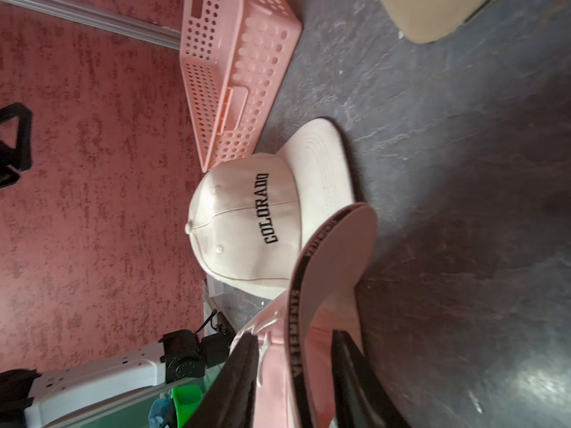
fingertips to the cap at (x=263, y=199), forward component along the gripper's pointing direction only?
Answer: about 204mm
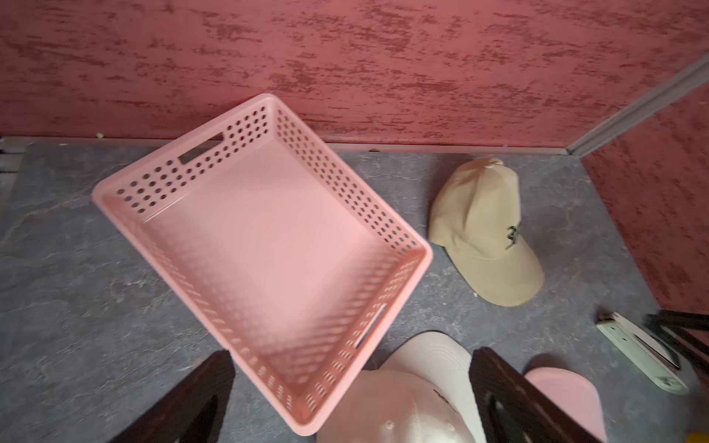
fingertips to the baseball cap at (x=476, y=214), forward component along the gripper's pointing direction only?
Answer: about 296mm
